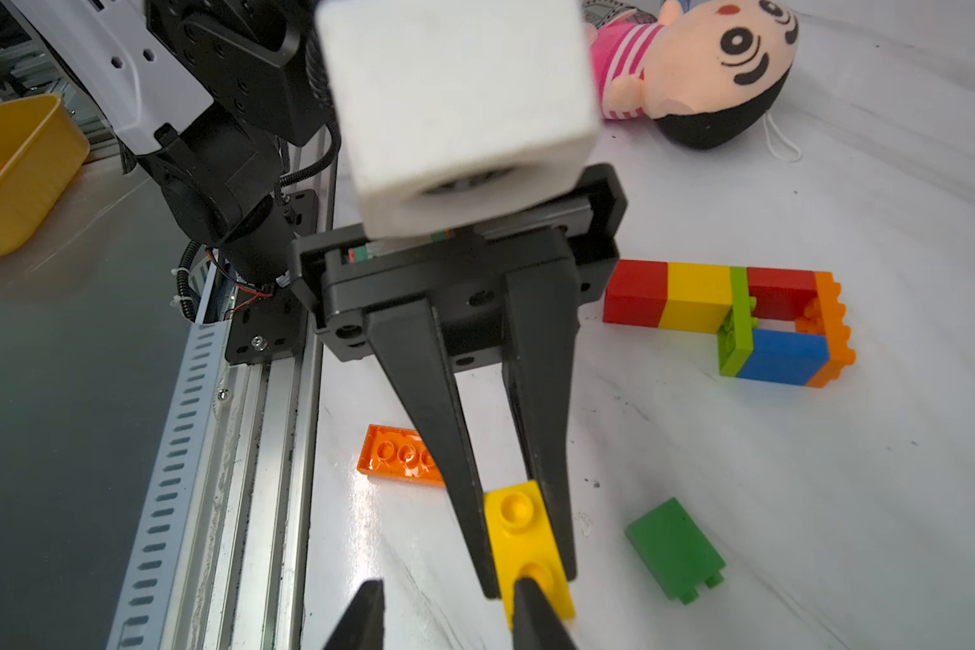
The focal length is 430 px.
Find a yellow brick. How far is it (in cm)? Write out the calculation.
Position in the image: (519, 528)
Opposite edges: (495, 564), (556, 548)
Size in the image = √((556 - 495)² + (564 - 548)²) = 63 px
Real size ≈ 1.5 cm
Distance = focal length × real size / size in the image = 430 × 1.5 / 63 = 10.2 cm
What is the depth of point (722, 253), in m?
0.34
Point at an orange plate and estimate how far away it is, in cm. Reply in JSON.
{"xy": [394, 455], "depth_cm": 29.4}
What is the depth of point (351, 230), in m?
0.13
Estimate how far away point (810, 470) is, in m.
0.25
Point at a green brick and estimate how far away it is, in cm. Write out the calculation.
Position in the image: (682, 560)
Opposite edges: (650, 571), (703, 534)
Size in the image = √((703 - 650)² + (571 - 534)²) = 65 px
Real size ≈ 3.4 cm
Distance = focal length × real size / size in the image = 430 × 3.4 / 65 = 22.5 cm
